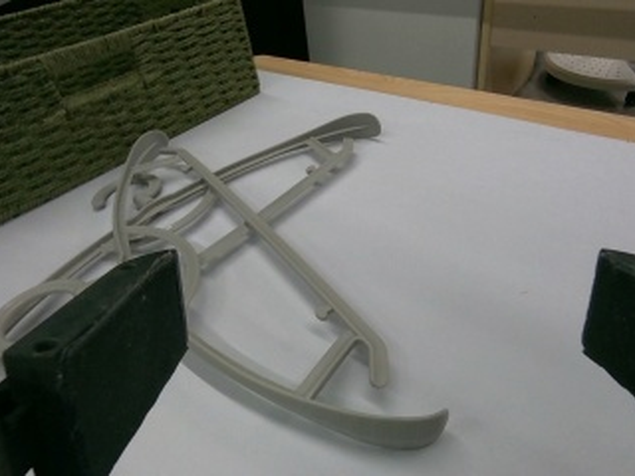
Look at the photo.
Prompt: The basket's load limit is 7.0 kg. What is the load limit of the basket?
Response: 7.0 kg

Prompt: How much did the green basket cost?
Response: The photo doesn't show what the basket cost, so I can't tell.

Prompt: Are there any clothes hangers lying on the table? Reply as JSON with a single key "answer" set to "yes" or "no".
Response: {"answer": "yes"}

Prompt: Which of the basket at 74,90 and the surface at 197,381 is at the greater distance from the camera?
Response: The basket at 74,90

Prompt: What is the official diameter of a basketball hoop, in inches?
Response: 18 inches

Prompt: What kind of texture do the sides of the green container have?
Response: A woven, wicker-like texture

